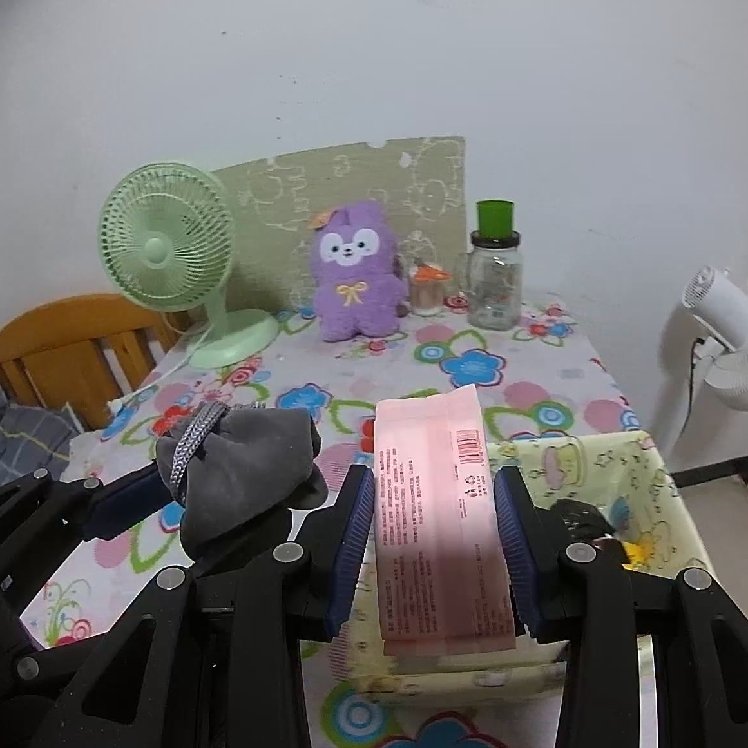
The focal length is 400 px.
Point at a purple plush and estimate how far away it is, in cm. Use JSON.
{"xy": [359, 294], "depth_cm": 56.0}
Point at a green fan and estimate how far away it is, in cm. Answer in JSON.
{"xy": [165, 221], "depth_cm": 38.5}
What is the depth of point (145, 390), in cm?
51.0
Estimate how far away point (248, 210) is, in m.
0.598
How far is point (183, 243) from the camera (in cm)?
40.9
